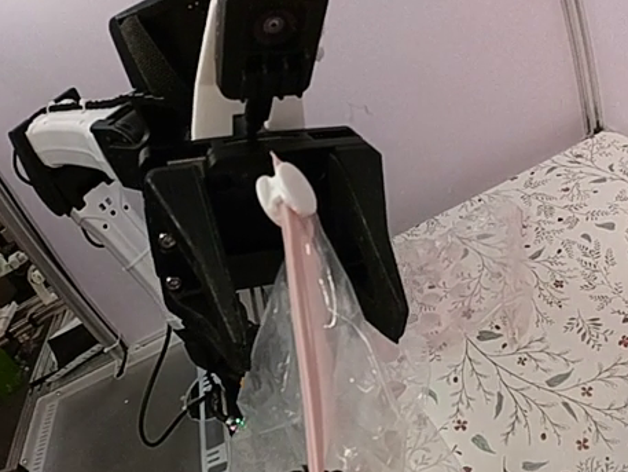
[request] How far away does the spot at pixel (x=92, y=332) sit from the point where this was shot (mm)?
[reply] 780 millimeters
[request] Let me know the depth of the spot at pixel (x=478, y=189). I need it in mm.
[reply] 841 millimeters
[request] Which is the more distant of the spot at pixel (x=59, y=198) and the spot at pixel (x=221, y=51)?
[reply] the spot at pixel (x=59, y=198)
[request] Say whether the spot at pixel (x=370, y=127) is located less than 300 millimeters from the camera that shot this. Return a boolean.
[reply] false
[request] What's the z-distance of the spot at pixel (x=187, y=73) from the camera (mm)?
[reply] 227 millimeters
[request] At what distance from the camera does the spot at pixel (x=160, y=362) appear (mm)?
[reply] 747 millimeters
